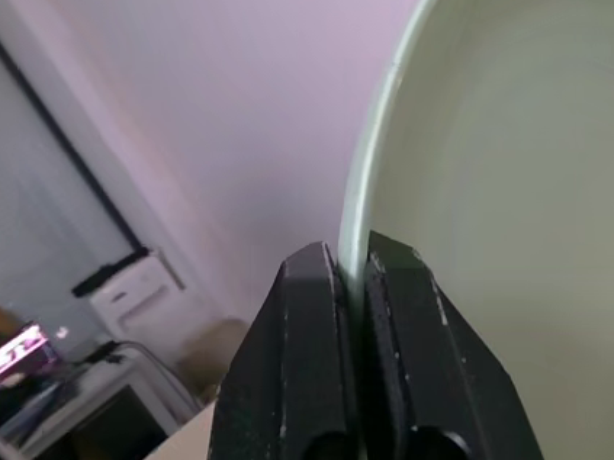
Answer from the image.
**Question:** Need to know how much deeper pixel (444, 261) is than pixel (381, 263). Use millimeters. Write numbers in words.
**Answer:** forty millimetres

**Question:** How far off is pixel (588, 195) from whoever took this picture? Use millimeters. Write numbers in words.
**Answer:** one hundred forty-two millimetres

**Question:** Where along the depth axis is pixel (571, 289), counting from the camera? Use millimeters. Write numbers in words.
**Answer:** one hundred thirty-nine millimetres

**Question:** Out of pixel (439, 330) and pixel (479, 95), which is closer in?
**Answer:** pixel (439, 330)

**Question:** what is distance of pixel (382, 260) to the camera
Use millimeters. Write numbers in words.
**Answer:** eighty millimetres

